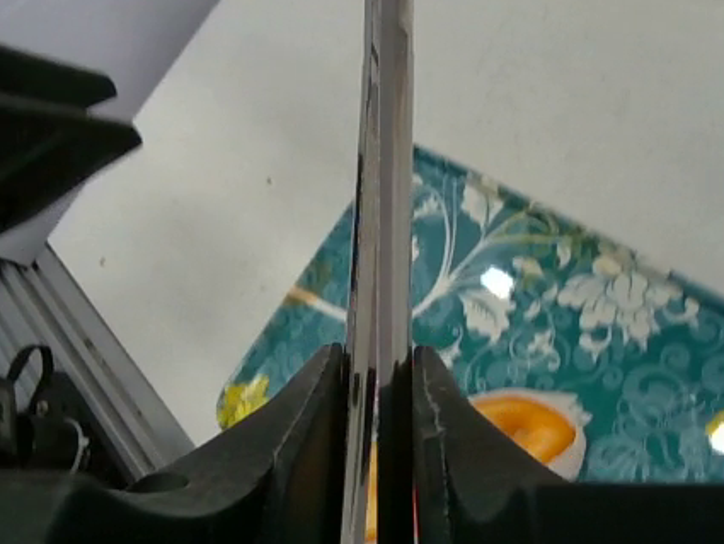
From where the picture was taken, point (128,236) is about 70.3 cm away.
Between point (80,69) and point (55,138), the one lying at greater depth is point (80,69).
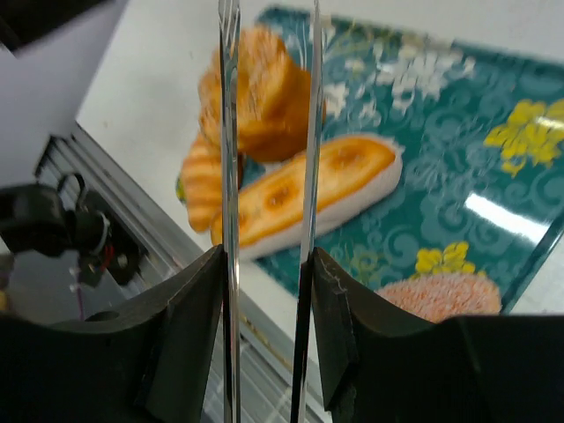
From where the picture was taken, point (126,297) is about 50.2 cm away.
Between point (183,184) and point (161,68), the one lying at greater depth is point (161,68).
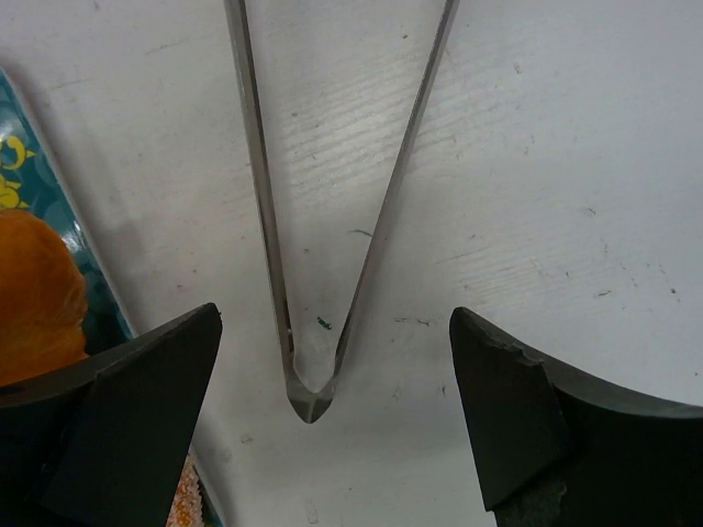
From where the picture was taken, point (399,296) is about 19.5 cm away.
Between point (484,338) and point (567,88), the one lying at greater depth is point (567,88).
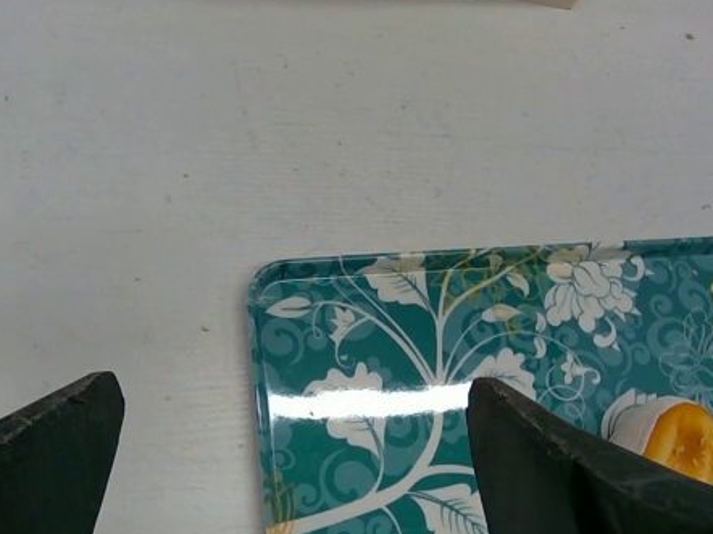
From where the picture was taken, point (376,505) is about 33.5 cm away.
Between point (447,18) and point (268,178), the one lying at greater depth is point (447,18).
